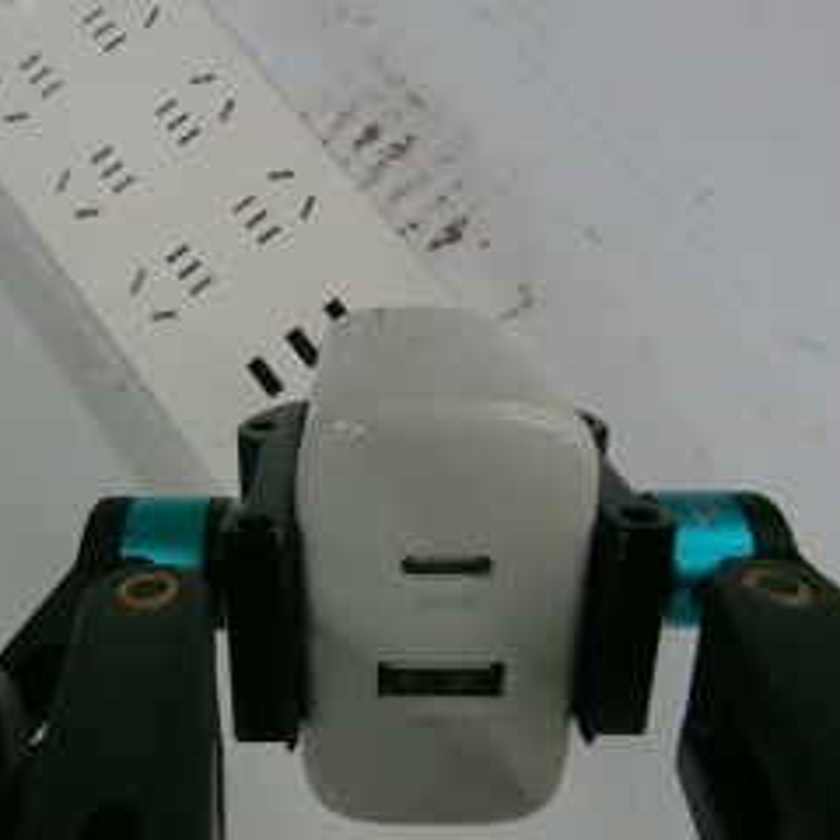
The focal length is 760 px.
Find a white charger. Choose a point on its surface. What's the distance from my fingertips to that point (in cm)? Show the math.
Where the fingertips would meet: at (395, 463), depth: about 11.2 cm
White charger: at (446, 484), depth: about 7.6 cm
Forward = object depth - fingertip depth = 7.6 - 11.2 = -3.6 cm
Right of the fingertips: about 0.2 cm
Down from the fingertips: about 0.0 cm
Total distance = sqrt(forward^2 + right^2 + down^2) = sqrt((-3.6)^2 + 0.2^2 + 0.0^2) = 3.6 cm
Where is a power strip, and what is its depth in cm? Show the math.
Position in the image: (218, 239)
Opposite edges: (51, 251), (260, 75)
Span in pixels = sqrt((260 - 51)^2 + (251 - 75)^2) = 273 px
Actual span: about 8.4 cm
Depth = focal length * actual span / span in pixels = 760 * 8.4 / 273 = 23.4 cm
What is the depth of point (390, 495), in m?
0.08
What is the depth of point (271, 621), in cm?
7.9
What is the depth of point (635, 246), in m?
0.25
